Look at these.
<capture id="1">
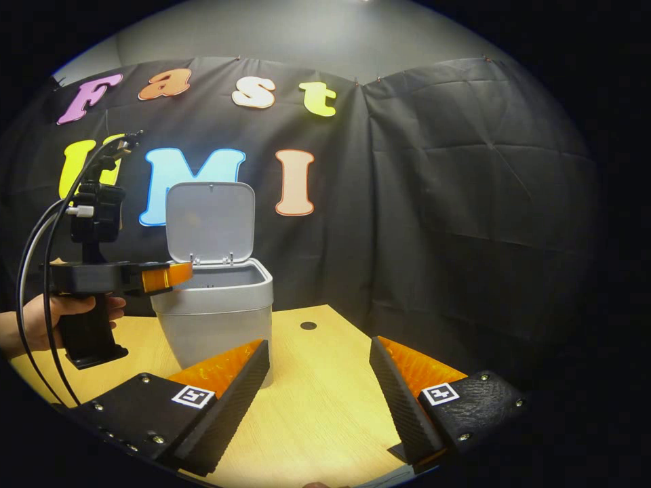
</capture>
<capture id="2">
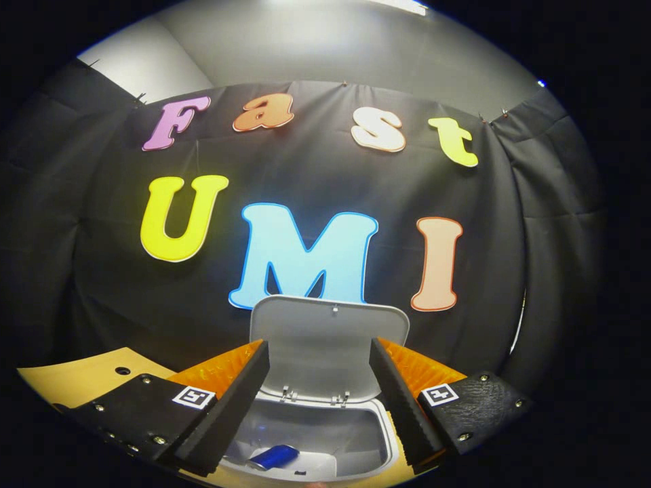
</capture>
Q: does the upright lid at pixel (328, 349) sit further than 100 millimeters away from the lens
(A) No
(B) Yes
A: B
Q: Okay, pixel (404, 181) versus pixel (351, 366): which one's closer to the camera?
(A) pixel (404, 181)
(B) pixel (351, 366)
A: B
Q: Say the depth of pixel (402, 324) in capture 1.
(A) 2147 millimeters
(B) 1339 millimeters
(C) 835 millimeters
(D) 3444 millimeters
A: C
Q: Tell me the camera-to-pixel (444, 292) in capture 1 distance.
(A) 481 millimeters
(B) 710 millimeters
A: B
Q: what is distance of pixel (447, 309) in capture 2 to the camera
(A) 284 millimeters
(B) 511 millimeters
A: B
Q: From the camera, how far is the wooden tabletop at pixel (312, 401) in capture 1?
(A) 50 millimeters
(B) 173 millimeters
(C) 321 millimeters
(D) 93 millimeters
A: C
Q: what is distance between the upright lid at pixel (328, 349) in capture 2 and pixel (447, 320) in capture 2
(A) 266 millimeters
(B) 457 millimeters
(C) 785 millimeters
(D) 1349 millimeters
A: B
